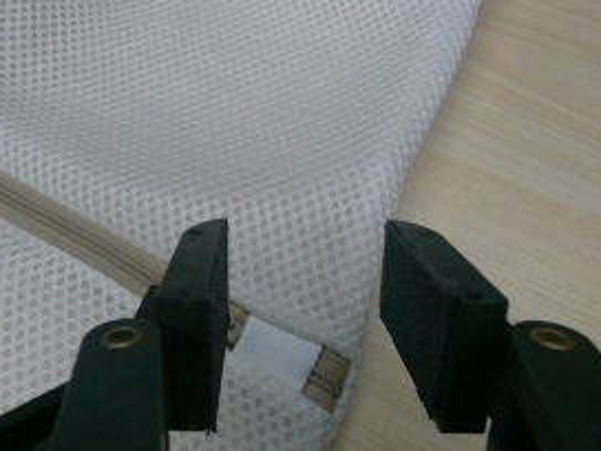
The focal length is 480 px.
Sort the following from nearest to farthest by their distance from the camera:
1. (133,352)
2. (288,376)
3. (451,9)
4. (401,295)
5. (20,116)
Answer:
(133,352) < (401,295) < (288,376) < (20,116) < (451,9)

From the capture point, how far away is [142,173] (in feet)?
0.575

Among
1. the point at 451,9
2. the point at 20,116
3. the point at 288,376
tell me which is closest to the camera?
the point at 288,376

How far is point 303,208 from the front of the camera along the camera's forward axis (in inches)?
6.67

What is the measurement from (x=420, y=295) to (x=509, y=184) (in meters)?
0.130

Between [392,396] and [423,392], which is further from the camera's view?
[392,396]

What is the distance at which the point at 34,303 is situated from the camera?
15.5 cm

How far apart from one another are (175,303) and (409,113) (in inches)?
5.74

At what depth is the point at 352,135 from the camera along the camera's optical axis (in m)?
0.187

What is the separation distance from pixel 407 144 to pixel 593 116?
0.286ft

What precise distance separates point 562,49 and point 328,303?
0.164 m

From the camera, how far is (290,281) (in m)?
0.159

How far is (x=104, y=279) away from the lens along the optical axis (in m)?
0.161

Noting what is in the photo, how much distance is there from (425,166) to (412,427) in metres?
0.097

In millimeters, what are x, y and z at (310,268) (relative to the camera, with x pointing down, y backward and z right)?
(14, -161, 3)

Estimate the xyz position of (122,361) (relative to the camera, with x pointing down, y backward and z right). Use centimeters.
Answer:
(1.8, -6.1, -2.3)

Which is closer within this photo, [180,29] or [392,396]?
[392,396]

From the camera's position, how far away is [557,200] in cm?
19.2

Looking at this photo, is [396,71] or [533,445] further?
[396,71]

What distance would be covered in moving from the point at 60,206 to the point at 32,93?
5.6 centimetres

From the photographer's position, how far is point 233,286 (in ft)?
0.516

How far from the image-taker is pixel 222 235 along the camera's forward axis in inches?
3.62

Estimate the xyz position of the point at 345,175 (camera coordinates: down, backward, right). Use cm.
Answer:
(-1.8, -17.7, 1.6)
